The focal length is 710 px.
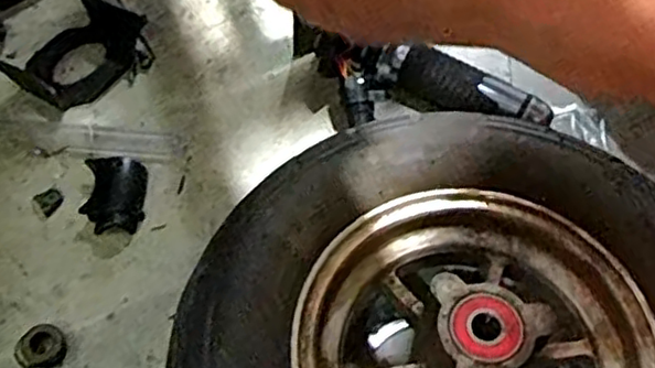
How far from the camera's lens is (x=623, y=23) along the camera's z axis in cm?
16.2

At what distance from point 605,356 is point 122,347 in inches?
10.49

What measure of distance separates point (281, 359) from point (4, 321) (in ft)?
0.68

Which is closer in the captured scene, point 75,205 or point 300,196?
point 300,196

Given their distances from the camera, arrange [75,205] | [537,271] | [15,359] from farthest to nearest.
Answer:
[75,205] > [15,359] > [537,271]

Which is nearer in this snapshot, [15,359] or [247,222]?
[247,222]

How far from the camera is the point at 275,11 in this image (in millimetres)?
572

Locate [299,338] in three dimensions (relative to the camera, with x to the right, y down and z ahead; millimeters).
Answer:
(-13, 70, 321)

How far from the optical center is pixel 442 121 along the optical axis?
0.38 m

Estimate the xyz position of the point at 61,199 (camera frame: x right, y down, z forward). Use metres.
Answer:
(-0.177, 0.011, 0.473)

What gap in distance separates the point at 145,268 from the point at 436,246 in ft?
0.62

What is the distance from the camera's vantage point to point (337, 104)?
0.52 m

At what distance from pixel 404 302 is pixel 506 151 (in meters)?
0.10

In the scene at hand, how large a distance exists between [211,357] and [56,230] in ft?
0.67

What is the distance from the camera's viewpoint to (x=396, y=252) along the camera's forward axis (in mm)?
366

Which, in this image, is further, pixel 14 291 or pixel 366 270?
pixel 14 291

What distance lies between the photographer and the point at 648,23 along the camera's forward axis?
0.518 feet

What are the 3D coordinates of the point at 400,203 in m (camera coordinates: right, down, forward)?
(0.037, 0.010, 0.361)

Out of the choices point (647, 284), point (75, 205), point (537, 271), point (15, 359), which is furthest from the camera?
point (75, 205)

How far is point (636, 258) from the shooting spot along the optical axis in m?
0.34

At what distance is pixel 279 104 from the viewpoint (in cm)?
52.0

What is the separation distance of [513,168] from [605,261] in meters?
0.07

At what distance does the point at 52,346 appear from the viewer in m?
0.42
